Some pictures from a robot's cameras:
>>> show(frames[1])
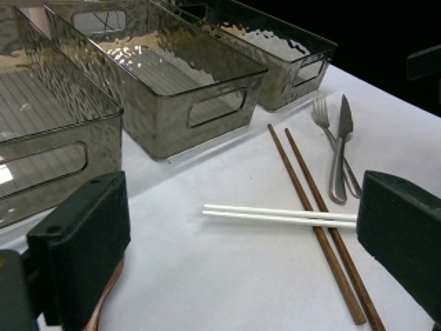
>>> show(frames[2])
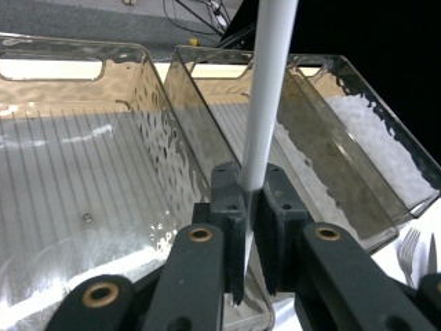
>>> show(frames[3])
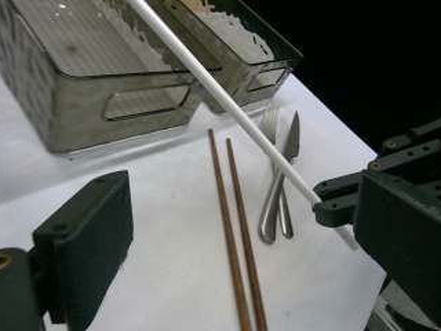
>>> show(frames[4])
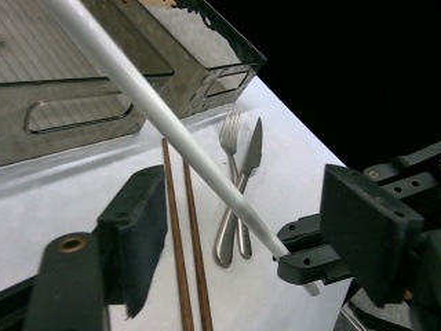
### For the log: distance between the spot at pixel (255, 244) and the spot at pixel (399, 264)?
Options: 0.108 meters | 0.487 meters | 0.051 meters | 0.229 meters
0.229 meters

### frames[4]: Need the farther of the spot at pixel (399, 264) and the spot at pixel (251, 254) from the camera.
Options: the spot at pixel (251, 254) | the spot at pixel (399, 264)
the spot at pixel (251, 254)

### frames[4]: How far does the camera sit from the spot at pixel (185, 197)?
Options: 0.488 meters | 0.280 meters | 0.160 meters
0.280 meters

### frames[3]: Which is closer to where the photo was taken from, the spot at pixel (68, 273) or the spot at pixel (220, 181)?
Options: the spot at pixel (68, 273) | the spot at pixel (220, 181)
the spot at pixel (68, 273)

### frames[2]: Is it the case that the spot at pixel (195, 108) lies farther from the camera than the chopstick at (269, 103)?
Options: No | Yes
Yes

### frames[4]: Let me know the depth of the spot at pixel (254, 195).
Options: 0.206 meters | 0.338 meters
0.338 meters

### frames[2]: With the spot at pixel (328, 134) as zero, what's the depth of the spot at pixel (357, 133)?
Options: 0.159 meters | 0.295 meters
0.159 meters

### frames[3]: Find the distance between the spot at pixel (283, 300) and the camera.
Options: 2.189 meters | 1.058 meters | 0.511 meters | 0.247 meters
0.247 meters

